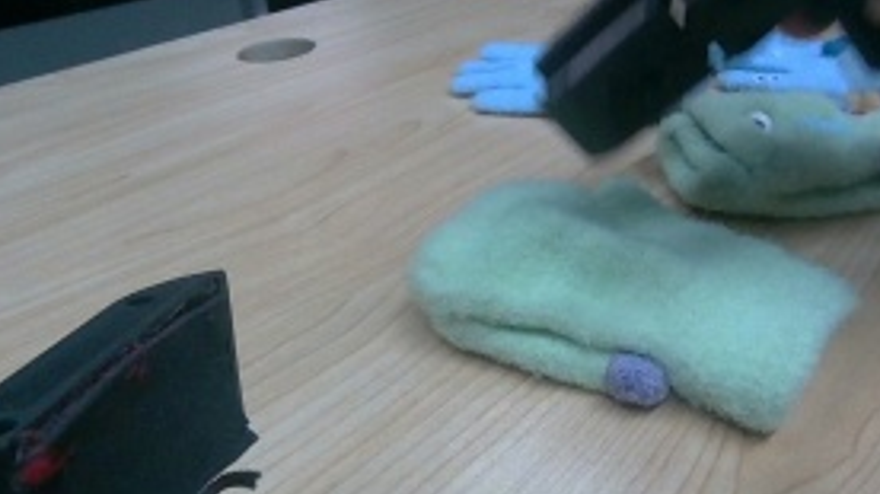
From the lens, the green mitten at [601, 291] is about 18.3 cm away.
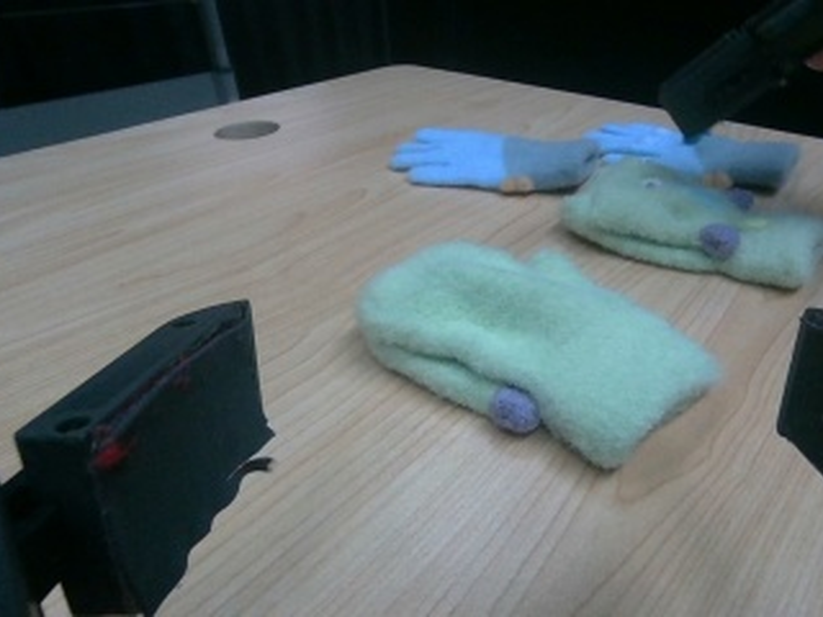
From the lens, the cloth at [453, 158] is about 35.4 cm away.
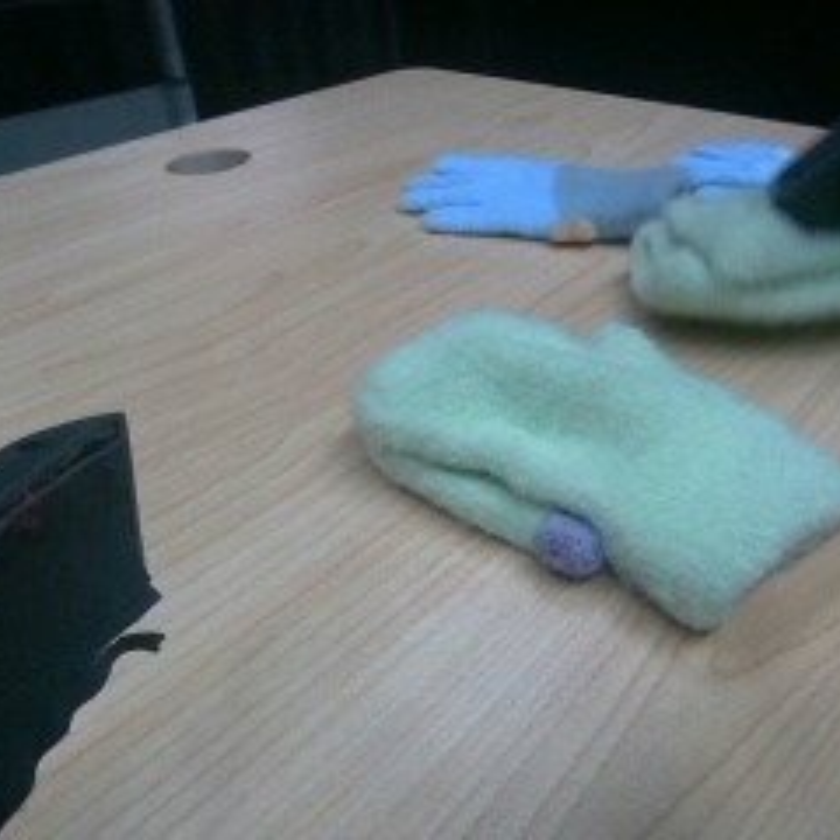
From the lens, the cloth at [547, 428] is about 18.3 cm away.
